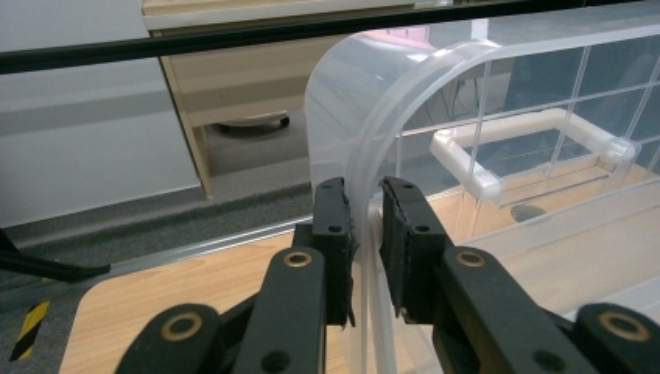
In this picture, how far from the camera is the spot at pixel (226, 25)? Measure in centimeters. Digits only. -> 108.7
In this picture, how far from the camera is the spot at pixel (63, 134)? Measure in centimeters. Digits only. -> 110.2
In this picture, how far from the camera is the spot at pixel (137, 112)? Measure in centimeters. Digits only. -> 114.5
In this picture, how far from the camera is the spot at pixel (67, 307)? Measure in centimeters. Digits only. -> 101.8
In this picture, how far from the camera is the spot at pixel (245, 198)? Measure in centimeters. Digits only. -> 141.6
